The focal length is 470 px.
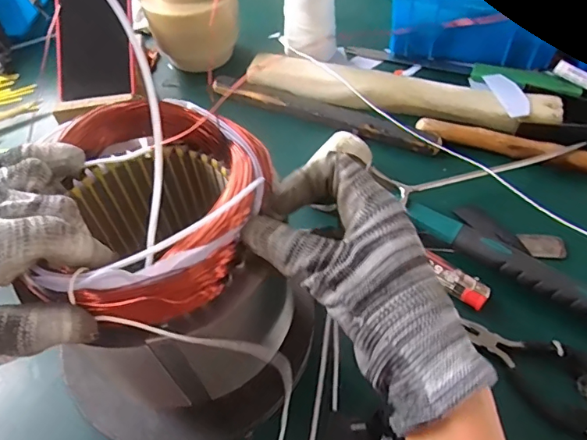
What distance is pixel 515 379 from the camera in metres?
0.347

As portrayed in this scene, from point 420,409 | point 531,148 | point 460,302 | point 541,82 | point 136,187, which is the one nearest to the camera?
point 420,409

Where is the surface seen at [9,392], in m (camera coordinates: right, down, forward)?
(-0.219, 0.133, 0.367)

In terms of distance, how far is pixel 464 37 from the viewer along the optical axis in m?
0.553

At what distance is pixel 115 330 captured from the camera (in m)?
0.227

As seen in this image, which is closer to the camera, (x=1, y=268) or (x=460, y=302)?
(x=1, y=268)

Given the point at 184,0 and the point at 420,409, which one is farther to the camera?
the point at 184,0

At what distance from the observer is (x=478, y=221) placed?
0.427m

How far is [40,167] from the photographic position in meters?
0.233

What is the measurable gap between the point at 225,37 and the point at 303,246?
0.408 m

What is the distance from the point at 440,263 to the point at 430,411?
0.708 ft

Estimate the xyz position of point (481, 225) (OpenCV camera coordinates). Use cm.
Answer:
(16.7, 0.5, 42.3)

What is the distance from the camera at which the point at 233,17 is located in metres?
0.556

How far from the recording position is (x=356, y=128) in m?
0.503

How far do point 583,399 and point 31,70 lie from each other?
0.690 m

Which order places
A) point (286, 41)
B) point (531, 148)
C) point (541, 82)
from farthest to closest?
point (286, 41), point (541, 82), point (531, 148)

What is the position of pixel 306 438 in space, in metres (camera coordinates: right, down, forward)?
(0.008, 0.132, 0.288)

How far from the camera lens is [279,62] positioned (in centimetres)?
54.9

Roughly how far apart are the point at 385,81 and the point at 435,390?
389 millimetres

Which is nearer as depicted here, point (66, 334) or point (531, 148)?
point (66, 334)

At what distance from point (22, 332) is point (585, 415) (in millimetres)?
346

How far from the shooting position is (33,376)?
0.372 m
